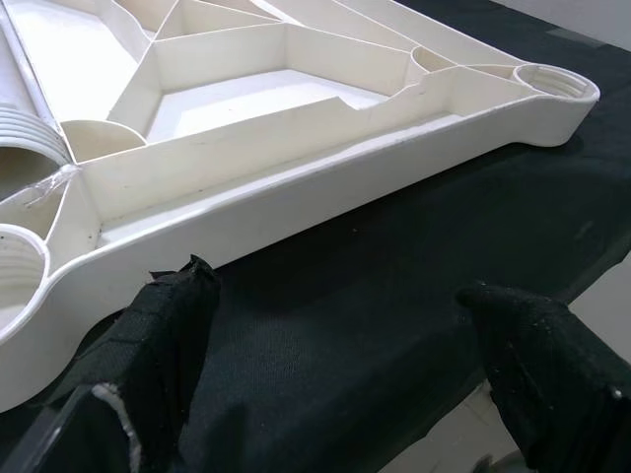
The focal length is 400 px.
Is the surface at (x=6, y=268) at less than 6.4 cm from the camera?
no
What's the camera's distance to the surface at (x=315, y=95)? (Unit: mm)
roughly 289 mm
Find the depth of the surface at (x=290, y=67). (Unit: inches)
roughly 12.3 in
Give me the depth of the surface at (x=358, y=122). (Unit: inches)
roughly 9.2 in
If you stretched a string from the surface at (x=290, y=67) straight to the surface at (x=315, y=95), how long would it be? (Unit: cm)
roughly 4.3 cm
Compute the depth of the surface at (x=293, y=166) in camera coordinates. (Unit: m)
roughly 0.221 m
